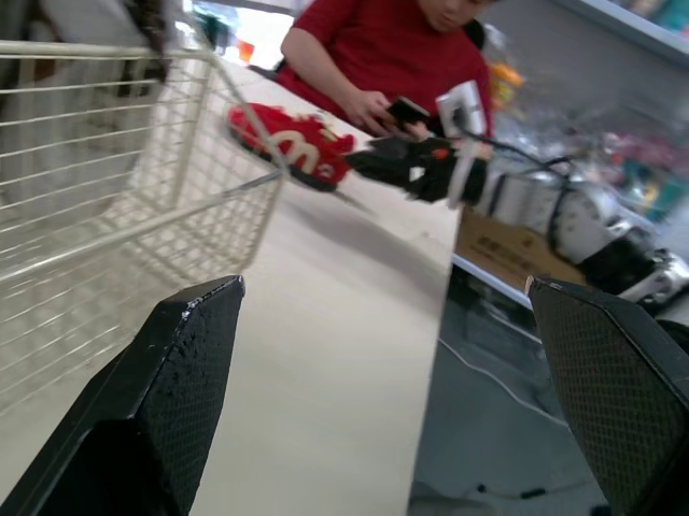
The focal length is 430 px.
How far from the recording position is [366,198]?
1.677ft

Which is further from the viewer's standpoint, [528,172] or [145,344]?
[528,172]

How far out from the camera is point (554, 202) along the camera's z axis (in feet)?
1.25

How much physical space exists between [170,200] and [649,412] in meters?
0.28

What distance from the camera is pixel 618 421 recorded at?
0.07 meters

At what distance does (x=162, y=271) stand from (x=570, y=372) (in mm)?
251

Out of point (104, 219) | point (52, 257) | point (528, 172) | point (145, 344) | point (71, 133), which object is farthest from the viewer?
point (528, 172)

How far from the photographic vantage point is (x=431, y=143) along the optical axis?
1.382 feet

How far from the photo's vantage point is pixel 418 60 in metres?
0.89

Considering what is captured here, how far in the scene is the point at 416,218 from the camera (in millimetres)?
528

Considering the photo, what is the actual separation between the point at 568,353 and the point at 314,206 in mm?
370

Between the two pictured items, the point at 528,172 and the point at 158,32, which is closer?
the point at 158,32

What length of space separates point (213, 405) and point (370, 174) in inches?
14.36

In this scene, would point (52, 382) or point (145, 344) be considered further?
point (52, 382)

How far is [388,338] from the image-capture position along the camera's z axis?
1.065 ft

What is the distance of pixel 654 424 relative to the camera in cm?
6.0

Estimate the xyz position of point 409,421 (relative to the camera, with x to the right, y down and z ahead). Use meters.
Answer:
(0.040, 0.105, 0.268)

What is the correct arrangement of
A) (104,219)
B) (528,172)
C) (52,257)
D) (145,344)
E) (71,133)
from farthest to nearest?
(528,172)
(104,219)
(71,133)
(52,257)
(145,344)

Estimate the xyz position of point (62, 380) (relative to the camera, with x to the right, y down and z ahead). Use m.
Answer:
(-0.132, 0.057, 0.194)

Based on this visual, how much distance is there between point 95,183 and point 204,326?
185 millimetres

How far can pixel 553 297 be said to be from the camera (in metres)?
0.09

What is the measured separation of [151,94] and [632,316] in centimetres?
21.8

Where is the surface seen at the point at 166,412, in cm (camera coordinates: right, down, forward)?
(-2.7, 2.3, 6.2)
